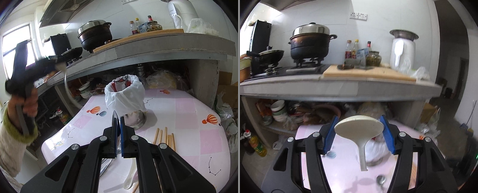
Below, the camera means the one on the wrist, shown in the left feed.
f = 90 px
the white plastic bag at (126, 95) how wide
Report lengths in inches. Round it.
5 inches
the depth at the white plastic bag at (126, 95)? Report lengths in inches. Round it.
10 inches
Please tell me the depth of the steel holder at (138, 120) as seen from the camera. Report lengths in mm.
327 millimetres
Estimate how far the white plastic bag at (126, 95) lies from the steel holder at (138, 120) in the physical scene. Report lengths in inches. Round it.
5 inches
